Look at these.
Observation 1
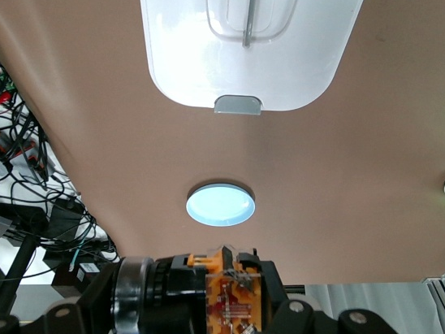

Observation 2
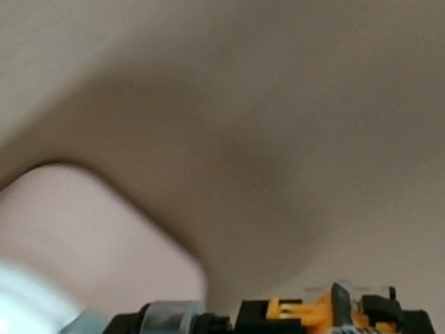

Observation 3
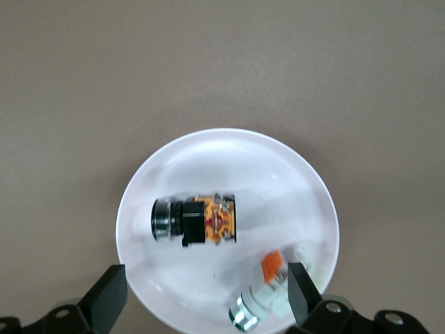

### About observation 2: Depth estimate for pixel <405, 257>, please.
20.2 inches

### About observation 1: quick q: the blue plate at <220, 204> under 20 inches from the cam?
No

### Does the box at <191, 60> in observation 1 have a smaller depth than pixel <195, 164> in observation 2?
Yes

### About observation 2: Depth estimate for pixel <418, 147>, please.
17.3 inches

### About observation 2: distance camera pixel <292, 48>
16.0 inches

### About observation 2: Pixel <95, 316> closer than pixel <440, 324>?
Yes

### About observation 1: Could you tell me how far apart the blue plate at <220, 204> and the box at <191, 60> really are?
20.9 inches

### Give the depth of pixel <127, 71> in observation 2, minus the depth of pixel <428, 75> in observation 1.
-5.0 inches

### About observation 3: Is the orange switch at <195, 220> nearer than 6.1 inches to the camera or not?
No

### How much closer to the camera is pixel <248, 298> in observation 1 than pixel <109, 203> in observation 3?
4.4 inches

